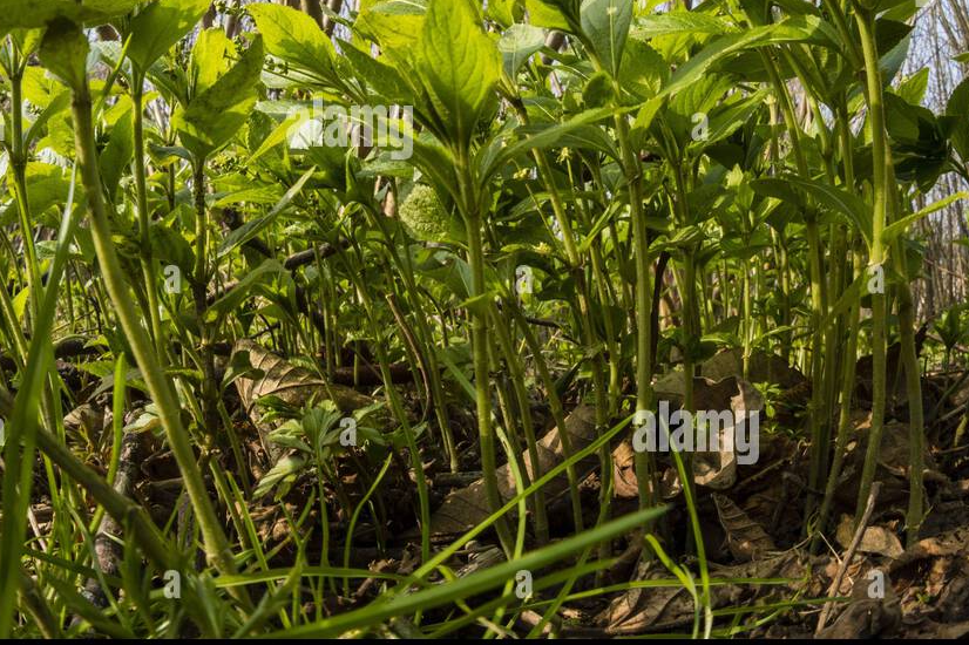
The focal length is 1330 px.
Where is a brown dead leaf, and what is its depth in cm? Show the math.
Position in the image: (539, 464)
Edges: (429, 531), (597, 426)
Size in pixels = sqrt((597 - 429)^2 + (531 - 426)^2) = 198 px
Actual size: about 6.2 cm
Distance = focal length * actual size / size in pixels = 1330 * 6.2 / 198 = 41.6 cm
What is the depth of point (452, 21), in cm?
31.7
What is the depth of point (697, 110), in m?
0.384
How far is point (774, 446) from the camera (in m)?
0.429
